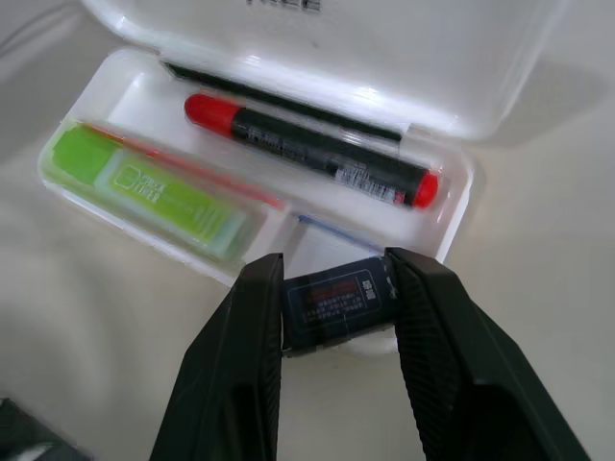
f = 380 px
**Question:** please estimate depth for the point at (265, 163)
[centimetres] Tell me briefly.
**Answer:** 18.2 cm from the camera.

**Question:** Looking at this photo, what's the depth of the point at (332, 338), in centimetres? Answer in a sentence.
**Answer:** Its depth is about 8.5 cm.

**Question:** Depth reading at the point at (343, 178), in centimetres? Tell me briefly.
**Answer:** Estimated at 16.0 cm.

